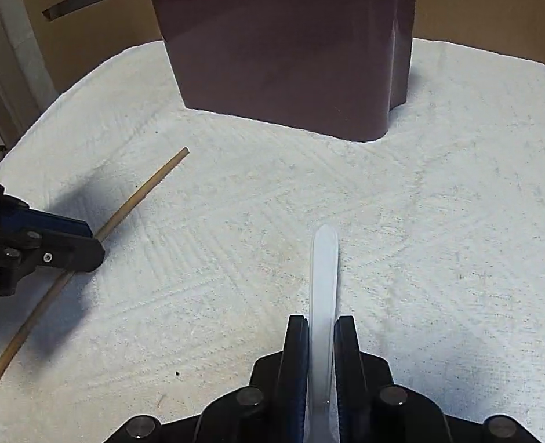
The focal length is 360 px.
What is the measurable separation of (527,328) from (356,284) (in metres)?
0.079

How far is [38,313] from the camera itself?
0.554ft

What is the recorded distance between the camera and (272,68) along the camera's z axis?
0.212m

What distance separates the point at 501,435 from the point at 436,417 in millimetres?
16

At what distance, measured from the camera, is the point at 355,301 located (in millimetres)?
144

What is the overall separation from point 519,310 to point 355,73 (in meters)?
0.150

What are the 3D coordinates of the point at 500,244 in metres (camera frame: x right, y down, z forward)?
(0.110, 0.011, 0.148)

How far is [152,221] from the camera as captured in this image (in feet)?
0.657

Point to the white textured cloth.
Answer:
[439,217]

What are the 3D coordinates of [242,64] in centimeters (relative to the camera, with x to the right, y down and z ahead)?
(-2.2, -10.5, 22.3)

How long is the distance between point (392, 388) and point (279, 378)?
30 mm

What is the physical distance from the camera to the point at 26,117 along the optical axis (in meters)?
0.607

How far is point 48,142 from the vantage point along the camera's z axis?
30.9cm

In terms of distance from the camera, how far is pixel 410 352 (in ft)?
0.407

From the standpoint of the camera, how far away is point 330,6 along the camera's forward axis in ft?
0.528

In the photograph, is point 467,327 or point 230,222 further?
point 230,222

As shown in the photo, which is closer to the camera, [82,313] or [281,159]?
[82,313]

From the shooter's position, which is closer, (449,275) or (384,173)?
(449,275)
